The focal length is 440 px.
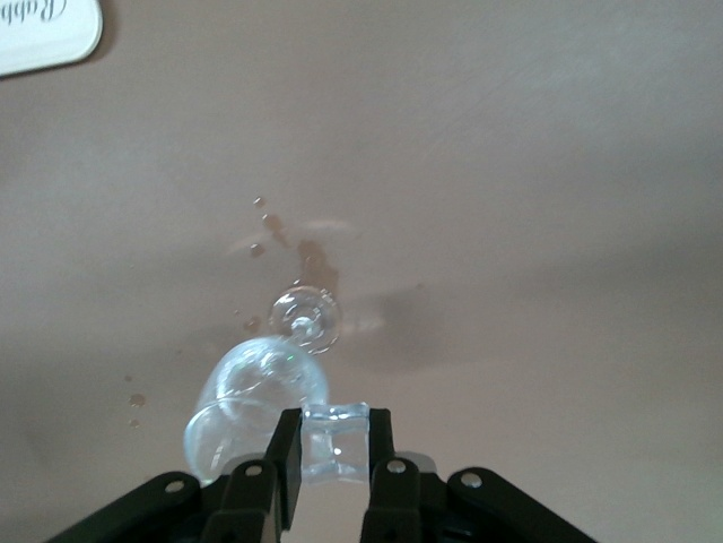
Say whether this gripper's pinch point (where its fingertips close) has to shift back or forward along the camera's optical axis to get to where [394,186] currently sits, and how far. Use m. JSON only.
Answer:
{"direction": "forward", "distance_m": 0.222}

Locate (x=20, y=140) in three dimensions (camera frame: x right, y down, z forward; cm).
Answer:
(-31.2, -12.0, 39.4)

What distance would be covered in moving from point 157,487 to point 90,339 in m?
0.403

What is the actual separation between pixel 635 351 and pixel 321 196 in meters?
0.329

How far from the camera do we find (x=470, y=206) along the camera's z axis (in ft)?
1.269

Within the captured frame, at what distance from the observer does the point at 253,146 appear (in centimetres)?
38.4

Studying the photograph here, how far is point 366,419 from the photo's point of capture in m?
0.159

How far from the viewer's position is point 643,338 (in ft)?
1.338

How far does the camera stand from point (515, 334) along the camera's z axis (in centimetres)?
41.4

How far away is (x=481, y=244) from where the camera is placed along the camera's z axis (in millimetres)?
395

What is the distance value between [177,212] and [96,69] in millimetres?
137

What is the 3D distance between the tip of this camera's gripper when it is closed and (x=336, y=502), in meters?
0.363

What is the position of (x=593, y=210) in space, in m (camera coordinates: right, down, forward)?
(0.202, -0.055, 0.382)

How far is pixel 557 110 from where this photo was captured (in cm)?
36.3

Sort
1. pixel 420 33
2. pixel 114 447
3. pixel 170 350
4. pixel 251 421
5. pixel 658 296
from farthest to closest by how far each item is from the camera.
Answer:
pixel 114 447 → pixel 170 350 → pixel 658 296 → pixel 420 33 → pixel 251 421

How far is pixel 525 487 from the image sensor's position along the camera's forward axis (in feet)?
1.492

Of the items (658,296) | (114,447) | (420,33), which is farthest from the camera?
(114,447)

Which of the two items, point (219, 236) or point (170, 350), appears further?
point (170, 350)

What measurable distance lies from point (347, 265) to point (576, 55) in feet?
0.849

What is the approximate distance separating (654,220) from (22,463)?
0.693m

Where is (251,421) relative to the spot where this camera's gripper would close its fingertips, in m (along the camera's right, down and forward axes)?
(-0.049, 0.019, 0.068)

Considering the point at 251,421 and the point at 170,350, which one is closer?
the point at 251,421

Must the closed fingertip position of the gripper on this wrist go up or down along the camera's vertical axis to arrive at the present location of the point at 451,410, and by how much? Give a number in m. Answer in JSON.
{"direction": "down", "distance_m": 0.077}

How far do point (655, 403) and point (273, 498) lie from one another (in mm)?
447

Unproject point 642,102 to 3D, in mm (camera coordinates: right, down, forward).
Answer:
(230, -141, 358)

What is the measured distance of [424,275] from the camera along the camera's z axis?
40.4 cm

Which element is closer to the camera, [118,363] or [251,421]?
[251,421]
